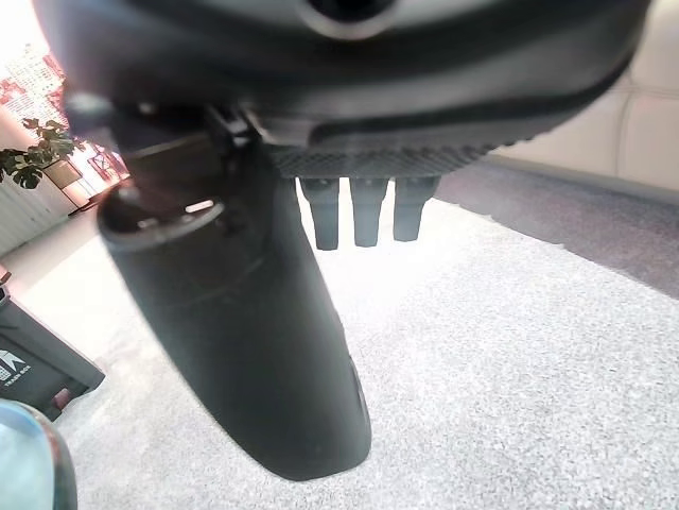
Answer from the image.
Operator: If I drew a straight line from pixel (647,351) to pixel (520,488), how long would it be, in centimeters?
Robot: Roughly 23.4 cm.
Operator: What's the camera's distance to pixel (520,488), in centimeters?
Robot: 34.7 cm, roughly.
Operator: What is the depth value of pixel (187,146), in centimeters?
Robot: Around 5.0 cm.
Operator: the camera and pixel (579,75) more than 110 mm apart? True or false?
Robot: False.
